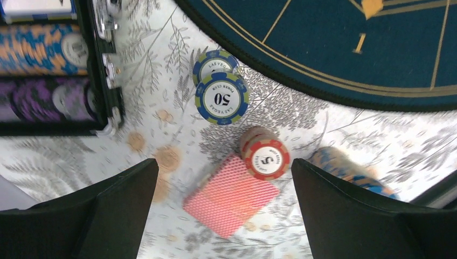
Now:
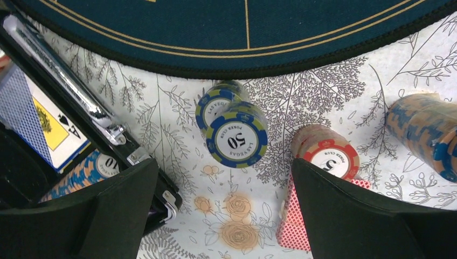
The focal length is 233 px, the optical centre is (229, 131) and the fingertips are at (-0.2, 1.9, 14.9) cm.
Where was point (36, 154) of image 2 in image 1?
out of view
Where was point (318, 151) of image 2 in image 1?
[267, 146]
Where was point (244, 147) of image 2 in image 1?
[225, 107]
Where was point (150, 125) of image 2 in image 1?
[138, 44]
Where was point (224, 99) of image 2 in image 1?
[227, 64]
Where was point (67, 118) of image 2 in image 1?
out of view
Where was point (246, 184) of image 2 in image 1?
[186, 145]
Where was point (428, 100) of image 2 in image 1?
[343, 156]
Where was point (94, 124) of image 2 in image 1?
[93, 3]
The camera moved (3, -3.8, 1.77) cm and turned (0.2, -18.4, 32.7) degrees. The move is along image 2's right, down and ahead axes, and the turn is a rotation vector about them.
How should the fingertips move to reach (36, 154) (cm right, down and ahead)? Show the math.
In image 1: out of view, so can't triangulate
Estimated depth: about 24.7 cm
Right of the camera: about -20.8 cm
Down from the camera: about 2.4 cm
From the fingertips = (right, down, depth) - fingertips = (-20.8, 2.4, 24.7) - (-0.2, 1.9, 14.9) = (-20.6, 0.5, 9.8) cm
Would closing now pinch that exact spot? no
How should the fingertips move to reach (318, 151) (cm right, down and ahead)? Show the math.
In image 1: (267, 146)
Lens distortion: small
Without the rotation = (267, 146) rotated by (-0.2, 18.4, -32.7) degrees = (349, 100)
Parallax in y = 100 - 151 = -51 px
Pixels from centre = 100 - 131 = -31 px
Depth = (focal length * move down - pixels from centre * move ahead) / parallax = (233 * (-3.8) - (-31) * 1.77) / (-51) = (-885.4 - (-54.87)) / (-51) = -830.53 / (-51) = 16.3 cm
Right of the camera = (x - centre x) * depth / focal length = (318 - 229) * 16.3 / 233 = 6.2 cm
Down from the camera = (y - centre y) * depth / focal length = (151 - 131) * 16.3 / 233 = 1.4 cm
From the fingertips = (right, down, depth) - fingertips = (6.2, 1.4, 16.3) - (-0.2, 1.9, 14.9) = (6.4, -0.5, 1.4) cm
Would closing now pinch that exact spot? no
